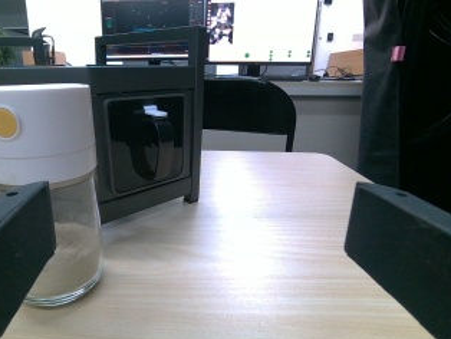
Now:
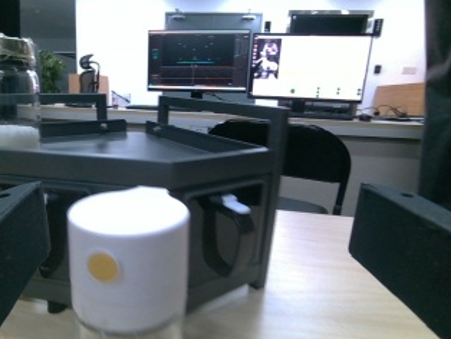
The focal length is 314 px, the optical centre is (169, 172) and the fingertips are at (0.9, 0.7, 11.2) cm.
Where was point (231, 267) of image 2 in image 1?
[156, 169]
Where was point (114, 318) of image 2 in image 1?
[20, 171]
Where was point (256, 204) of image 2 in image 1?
[179, 119]
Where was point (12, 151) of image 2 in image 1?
out of view
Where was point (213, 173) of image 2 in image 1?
[132, 81]
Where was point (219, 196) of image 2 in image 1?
[141, 106]
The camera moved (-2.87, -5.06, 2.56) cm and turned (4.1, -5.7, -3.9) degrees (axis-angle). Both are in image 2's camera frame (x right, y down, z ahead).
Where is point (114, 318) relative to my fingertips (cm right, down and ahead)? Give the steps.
Match in image 1: (20, 171)
Lens distortion: small
Corrected for the turn = (20, 171) rotated by (-4.1, 5.7, 3.9) degrees = (56, 184)
Shift in y = 184 - 318 = -134 px
Pixels from centre = 184 - 172 = 12 px
Depth = (focal length × move down - pixels from centre × move ahead) / shift = (314 × (-5.06) - 12 × 2.56) / (-134) = (-1588.84 - 30.72) / (-134) = -1619.56 / (-134) = 12.1 cm
Right of the camera = (x - centre x) × depth / focal length = (114 - 169) × 12.1 / 314 = -2.1 cm
Down from the camera = (y - centre y) × depth / focal length = (318 - 172) × 12.1 / 314 = 5.6 cm
From the fingertips = (right, down, depth) - fingertips = (-2.1, 5.6, 12.1) - (0.9, 0.7, 11.2) = (-3.0, 4.9, 0.9) cm
Between the fingers? no
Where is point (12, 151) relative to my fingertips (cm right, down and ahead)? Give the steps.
Match in image 1: out of view, so can't triangulate
Depth by eye ≈ 21.6 cm
Right of the camera = (x - centre x) × depth / focal length = (12 - 169) × 21.6 / 314 = -10.8 cm
Down from the camera = (y - centre y) × depth / focal length = (151 - 172) × 21.6 / 314 = -1.4 cm
From the fingertips = (right, down, depth) - fingertips = (-10.8, -1.4, 21.6) - (0.9, 0.7, 11.2) = (-11.7, -2.1, 10.4) cm
Between the fingers? no
